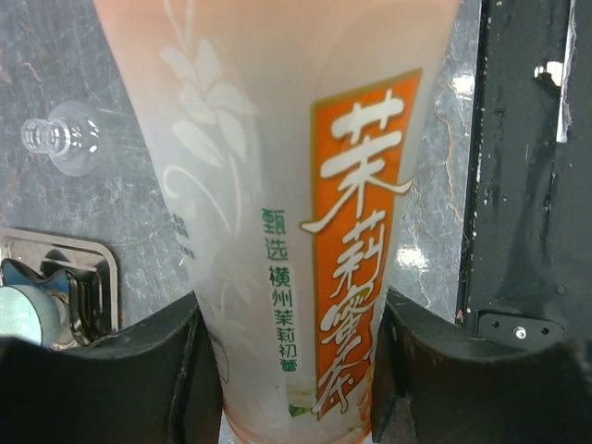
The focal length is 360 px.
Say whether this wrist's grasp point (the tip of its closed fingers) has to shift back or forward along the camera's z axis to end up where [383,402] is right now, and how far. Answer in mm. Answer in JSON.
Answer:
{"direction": "back", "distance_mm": 59}

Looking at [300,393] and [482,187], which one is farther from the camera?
[482,187]

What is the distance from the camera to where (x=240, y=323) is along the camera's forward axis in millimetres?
72

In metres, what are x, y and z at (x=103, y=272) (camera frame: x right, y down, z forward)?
(-0.282, 0.070, 0.512)

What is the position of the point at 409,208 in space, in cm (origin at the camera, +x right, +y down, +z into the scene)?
(10.8, -1.5, 36.2)

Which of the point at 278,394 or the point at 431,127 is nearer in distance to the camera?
the point at 278,394

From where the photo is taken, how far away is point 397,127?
0.057 metres

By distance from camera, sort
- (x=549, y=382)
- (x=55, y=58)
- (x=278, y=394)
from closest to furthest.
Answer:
1. (x=549, y=382)
2. (x=278, y=394)
3. (x=55, y=58)

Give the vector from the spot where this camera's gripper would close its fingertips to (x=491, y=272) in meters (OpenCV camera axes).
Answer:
(0.182, 0.028, 0.192)

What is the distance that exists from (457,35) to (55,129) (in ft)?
1.182

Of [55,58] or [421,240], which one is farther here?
[55,58]

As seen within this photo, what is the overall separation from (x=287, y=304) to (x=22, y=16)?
26.45 inches

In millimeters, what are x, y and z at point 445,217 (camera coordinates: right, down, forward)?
(140, -6, 351)

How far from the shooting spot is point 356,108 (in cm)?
5.1

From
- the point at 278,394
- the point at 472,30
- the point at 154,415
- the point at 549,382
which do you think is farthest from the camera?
the point at 472,30

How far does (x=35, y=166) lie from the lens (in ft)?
1.776

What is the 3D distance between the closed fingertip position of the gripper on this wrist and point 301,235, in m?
0.092

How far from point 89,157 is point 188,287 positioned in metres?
0.212

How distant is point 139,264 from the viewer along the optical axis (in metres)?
0.492

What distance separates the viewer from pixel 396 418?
0.259 feet

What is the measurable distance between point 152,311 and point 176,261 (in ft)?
0.284

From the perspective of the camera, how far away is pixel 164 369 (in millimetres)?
62

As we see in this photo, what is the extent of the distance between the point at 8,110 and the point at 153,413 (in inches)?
26.58

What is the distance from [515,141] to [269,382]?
33.0 centimetres

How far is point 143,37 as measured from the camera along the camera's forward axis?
0.149 feet

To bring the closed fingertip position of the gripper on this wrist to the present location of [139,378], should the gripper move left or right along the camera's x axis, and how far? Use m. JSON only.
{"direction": "left", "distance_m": 0.022}

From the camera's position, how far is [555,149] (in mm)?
310
